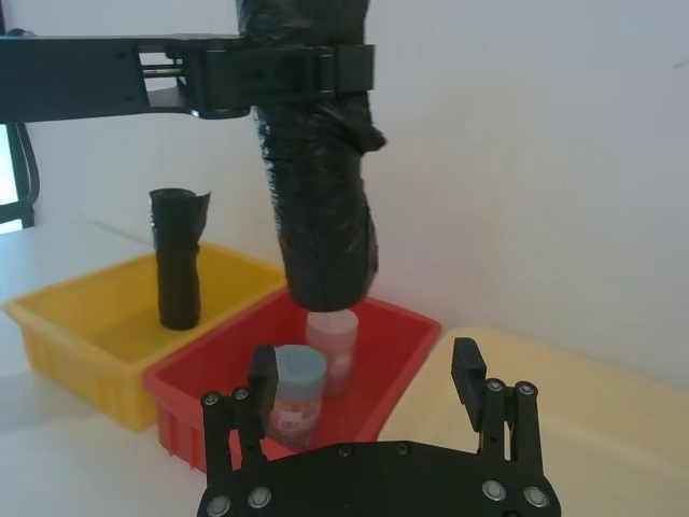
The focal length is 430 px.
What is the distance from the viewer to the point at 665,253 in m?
0.361

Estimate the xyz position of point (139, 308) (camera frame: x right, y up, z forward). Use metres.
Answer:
(-0.250, -0.062, 0.524)

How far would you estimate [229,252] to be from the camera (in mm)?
541

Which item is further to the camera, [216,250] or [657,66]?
[216,250]

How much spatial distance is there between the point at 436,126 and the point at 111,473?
1.378 feet

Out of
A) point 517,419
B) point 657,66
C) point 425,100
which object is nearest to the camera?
point 517,419

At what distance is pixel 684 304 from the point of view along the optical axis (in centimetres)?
36.7

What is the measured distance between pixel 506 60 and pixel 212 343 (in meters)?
0.367

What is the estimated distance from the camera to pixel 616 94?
339 mm

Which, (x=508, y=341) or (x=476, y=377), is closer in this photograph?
(x=476, y=377)

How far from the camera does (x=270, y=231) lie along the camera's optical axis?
0.571 meters

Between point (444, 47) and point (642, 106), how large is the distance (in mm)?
175

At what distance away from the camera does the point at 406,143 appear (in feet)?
1.507

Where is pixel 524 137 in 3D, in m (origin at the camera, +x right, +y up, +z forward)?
(0.170, 0.112, 0.390)

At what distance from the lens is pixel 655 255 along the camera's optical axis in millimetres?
366

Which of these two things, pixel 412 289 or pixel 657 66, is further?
pixel 412 289

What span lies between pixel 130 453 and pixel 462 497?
0.320m

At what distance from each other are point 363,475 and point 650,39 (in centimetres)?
37.8

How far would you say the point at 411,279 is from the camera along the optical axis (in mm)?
513

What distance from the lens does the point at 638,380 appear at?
376 mm

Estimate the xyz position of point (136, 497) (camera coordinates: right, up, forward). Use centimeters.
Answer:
(-14.7, -17.1, 30.2)

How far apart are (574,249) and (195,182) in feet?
1.589

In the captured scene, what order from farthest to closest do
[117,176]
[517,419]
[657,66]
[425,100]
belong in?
[117,176], [425,100], [657,66], [517,419]
